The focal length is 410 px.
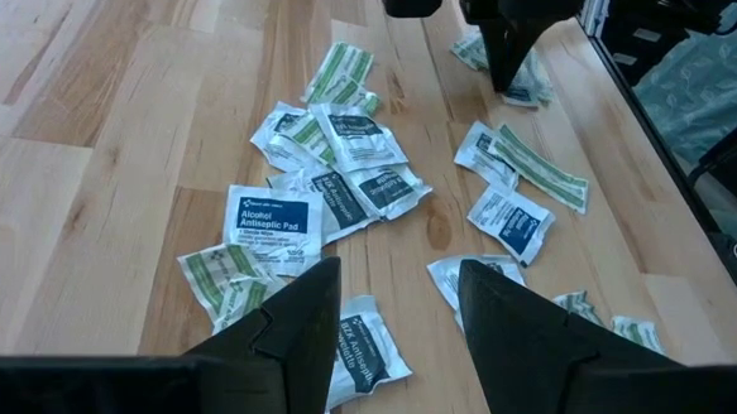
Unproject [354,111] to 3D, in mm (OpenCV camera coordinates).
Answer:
(-10, -67, 288)

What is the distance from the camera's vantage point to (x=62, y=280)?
17.7 centimetres

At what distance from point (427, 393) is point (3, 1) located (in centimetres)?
34.2

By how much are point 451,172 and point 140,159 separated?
194 millimetres

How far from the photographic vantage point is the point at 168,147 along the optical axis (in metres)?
0.23

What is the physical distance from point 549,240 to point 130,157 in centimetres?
26.4

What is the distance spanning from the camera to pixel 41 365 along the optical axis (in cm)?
3.4

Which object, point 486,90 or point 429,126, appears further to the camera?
point 486,90

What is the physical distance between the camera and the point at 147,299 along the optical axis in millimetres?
183

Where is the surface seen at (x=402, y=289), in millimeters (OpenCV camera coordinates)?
(19, 45, 224)

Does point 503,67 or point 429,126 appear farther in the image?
point 503,67

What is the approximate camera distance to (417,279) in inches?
9.09

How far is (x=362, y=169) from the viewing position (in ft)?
0.84

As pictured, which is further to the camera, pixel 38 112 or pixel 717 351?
pixel 717 351

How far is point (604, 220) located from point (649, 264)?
1.69 inches

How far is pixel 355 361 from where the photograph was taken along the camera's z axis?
0.19 meters

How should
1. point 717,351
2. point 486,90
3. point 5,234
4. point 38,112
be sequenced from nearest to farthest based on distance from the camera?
1. point 5,234
2. point 38,112
3. point 717,351
4. point 486,90

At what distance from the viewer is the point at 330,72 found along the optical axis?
0.31m

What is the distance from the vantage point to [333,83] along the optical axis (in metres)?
0.30

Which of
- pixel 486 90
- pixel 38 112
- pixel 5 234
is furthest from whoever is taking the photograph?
pixel 486 90

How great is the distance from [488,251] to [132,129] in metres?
0.22

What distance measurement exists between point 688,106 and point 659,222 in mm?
2286

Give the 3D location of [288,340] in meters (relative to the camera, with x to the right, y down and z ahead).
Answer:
(-0.012, 0.021, 0.063)
